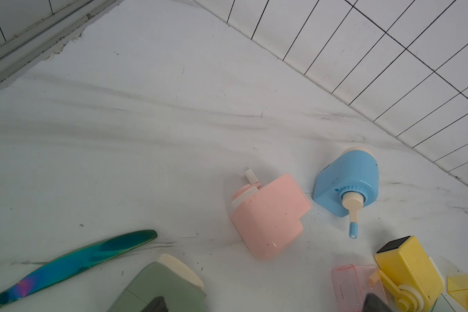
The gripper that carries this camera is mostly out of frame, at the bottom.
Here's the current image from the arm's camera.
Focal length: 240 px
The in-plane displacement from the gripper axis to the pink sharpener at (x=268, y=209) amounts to 1 cm to the right and 6 cm down.
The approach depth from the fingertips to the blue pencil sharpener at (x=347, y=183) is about 20 cm.
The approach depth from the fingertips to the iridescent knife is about 9 cm.
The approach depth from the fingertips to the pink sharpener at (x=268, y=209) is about 14 cm.
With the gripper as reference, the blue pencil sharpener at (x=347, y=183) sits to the right.
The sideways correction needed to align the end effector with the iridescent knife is 14 cm to the left.
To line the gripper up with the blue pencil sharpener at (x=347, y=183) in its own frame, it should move 12 cm to the right and 6 cm down.
